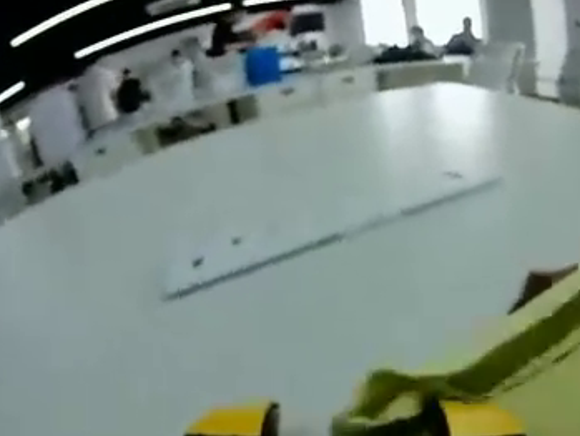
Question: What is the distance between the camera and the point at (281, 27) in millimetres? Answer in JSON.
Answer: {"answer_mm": 5975}

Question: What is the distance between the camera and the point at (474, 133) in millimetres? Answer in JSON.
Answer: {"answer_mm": 404}

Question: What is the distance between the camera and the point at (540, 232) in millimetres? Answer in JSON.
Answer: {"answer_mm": 187}

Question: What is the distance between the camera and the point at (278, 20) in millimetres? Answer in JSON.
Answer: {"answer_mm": 5948}

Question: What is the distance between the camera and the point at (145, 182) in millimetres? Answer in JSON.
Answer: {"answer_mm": 520}

